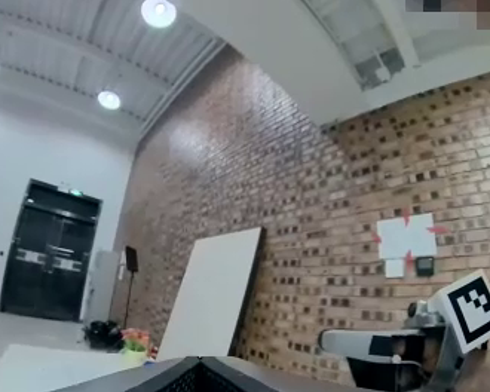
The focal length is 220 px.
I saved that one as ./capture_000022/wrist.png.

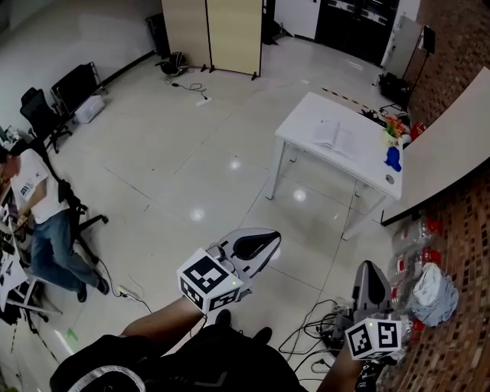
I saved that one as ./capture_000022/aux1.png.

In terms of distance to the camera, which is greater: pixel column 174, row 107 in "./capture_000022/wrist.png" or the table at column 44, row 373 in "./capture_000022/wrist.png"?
Pixel column 174, row 107 in "./capture_000022/wrist.png" is deeper.
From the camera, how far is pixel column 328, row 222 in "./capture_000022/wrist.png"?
Estimated at 1.48 metres.
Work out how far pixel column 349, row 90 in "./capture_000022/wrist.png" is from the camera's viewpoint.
1.47 metres or so.
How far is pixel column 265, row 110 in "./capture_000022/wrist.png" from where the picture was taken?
About 2.43 metres.
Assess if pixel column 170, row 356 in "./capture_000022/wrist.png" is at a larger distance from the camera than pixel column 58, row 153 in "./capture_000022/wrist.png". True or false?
False
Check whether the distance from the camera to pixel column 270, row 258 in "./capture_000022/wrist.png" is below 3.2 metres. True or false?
True
